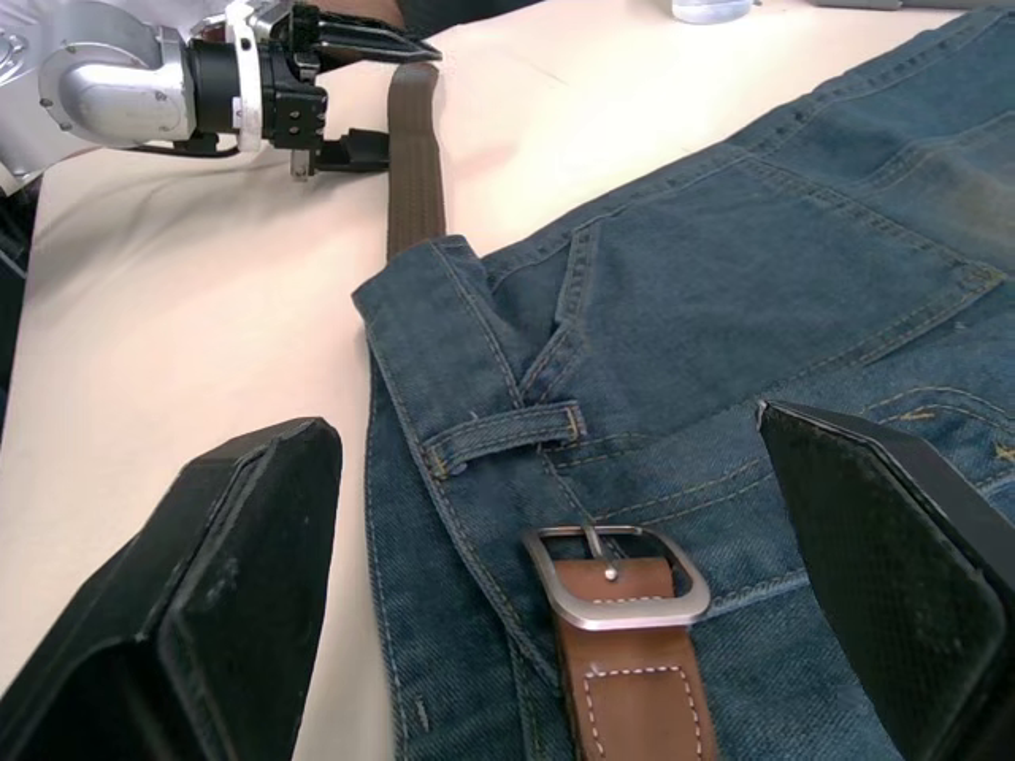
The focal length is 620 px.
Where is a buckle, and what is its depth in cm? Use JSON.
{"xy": [677, 611], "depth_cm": 14.3}
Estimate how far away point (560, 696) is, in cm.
14.7
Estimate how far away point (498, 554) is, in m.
0.177
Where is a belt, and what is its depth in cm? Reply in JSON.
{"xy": [628, 665], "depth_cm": 14.0}
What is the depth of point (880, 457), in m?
0.071
